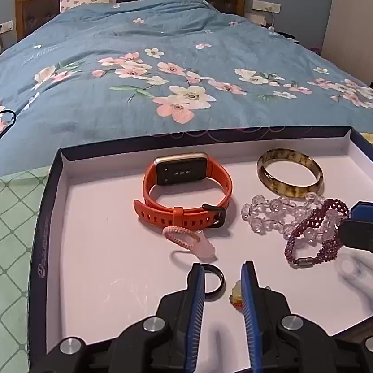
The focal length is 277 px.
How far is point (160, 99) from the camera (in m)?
0.45
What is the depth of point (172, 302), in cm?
9.5
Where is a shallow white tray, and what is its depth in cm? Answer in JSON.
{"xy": [83, 262], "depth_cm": 16.1}
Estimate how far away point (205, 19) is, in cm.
138.6
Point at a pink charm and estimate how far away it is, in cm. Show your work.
Pixel: (191, 241)
Opposite edges: (169, 226), (215, 256)
Size in pixels = sqrt((215 - 169)**2 + (256 - 226)**2) = 55 px
Physical size ~ 3.5 cm
Distance from the camera = focal length * physical size / size in pixels = 277 * 3.5 / 55 = 17.6 cm
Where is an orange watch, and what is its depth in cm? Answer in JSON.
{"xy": [187, 190], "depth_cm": 21.8}
